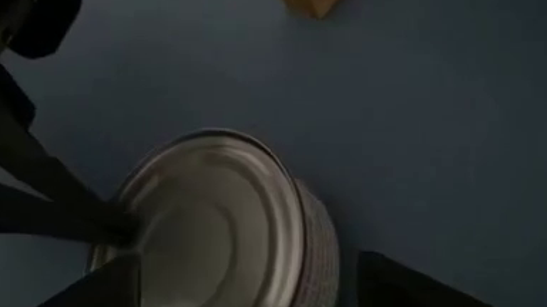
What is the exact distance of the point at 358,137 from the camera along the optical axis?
18.5 centimetres

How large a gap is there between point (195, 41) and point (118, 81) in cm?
4.8

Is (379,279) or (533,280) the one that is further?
(533,280)

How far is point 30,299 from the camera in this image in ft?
0.677

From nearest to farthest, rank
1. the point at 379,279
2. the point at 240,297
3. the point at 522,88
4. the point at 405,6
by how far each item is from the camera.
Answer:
the point at 379,279
the point at 240,297
the point at 522,88
the point at 405,6

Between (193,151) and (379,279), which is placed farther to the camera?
(193,151)

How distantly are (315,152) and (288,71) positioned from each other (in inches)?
1.66

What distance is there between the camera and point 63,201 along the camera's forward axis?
16.5 centimetres

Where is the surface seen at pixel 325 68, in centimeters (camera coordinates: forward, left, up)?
(20.3, -2.1, 3.5)

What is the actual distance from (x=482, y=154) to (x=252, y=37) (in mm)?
112

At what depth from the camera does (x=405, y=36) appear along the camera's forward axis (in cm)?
19.6

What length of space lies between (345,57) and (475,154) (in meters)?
0.065

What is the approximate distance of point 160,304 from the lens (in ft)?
0.513

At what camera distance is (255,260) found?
0.483ft

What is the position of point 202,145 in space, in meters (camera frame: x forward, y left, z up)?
(0.171, 0.026, 0.003)

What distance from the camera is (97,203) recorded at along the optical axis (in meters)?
0.170

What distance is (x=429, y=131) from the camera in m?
0.176

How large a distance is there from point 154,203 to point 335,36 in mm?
105

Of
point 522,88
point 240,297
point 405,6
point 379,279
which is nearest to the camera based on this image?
point 379,279

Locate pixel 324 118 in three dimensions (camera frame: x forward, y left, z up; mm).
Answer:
(193, -19, 14)

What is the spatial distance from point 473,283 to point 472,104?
63 mm

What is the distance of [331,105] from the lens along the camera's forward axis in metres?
0.195

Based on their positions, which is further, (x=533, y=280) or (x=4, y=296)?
(x=4, y=296)
